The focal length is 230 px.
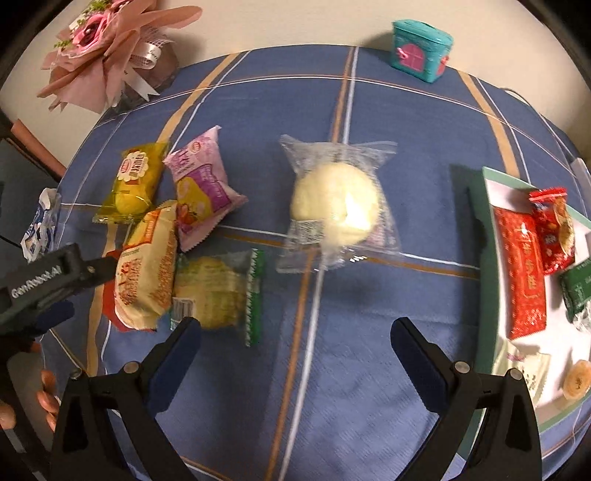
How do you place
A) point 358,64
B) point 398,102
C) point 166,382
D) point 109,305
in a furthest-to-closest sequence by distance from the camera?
point 358,64
point 398,102
point 109,305
point 166,382

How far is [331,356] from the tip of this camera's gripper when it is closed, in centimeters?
4.0

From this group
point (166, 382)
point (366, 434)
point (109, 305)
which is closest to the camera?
point (166, 382)

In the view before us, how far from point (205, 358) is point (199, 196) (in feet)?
0.397

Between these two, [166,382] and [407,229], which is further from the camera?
[407,229]

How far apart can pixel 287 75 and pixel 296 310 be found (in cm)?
29.5

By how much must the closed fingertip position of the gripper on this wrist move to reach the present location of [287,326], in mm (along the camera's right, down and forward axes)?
(-6, 12, 19)

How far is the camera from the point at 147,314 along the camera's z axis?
0.125 meters

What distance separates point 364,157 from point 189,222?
0.136 m

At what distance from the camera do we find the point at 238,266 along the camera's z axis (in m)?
0.157

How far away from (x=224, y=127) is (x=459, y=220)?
25.4 centimetres

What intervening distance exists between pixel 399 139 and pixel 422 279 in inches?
5.29

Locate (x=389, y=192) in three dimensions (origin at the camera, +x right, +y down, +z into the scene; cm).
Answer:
(7.6, -5.0, 16.7)

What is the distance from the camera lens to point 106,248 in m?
0.198

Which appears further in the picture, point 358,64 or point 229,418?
point 358,64

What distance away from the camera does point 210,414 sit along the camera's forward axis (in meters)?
0.133

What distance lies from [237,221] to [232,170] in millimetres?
56

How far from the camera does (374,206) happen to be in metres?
0.136

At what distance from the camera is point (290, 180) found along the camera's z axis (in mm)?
183

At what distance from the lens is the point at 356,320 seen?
0.143 meters

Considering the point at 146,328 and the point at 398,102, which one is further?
the point at 398,102

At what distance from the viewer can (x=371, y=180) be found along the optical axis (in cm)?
13.6

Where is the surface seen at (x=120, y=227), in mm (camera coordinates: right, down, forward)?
(-195, -30, 200)

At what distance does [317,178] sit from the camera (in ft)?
0.445

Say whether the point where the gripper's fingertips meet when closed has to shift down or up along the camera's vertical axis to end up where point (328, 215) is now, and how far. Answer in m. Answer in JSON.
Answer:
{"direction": "up", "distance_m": 0.060}

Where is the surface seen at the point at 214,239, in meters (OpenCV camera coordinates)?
(-0.064, -0.012, 0.176)

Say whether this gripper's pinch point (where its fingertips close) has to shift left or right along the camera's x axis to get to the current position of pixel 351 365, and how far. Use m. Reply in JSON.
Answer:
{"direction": "right", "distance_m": 0.036}
